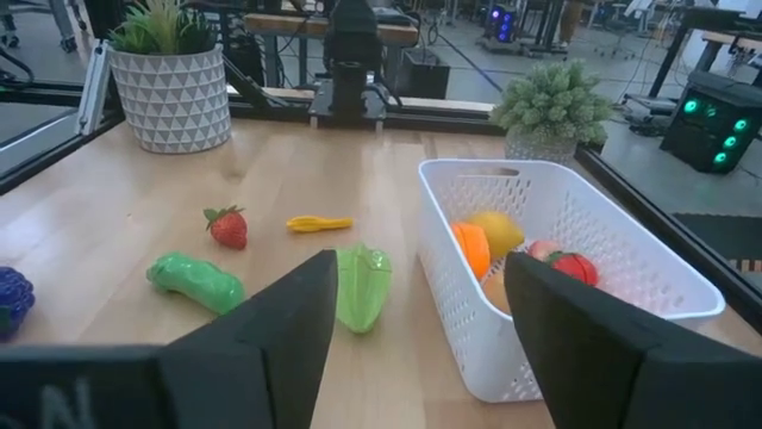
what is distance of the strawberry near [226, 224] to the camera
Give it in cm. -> 34.9 centimetres.
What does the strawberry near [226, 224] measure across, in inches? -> 1.2 inches.
